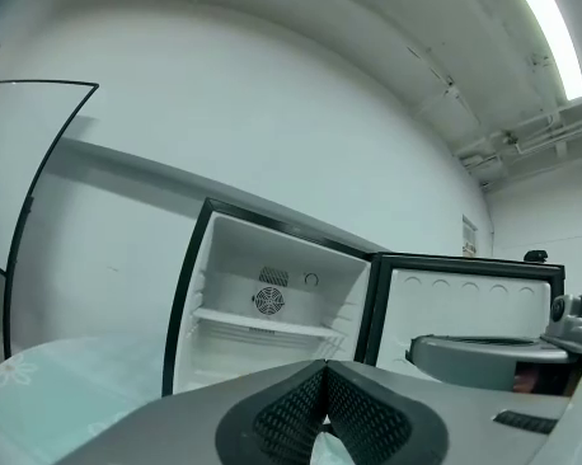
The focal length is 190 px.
Seen from the camera, the spot at <197, 333> lies at a depth of 0.45 m.
The 3D distance between the spot at <197, 333> and the spot at <455, 344> comes to 0.54 m.
The scene depth at the spot at <309, 233> is 0.41 m.
The spot at <455, 344> is at a depth of 0.07 m.
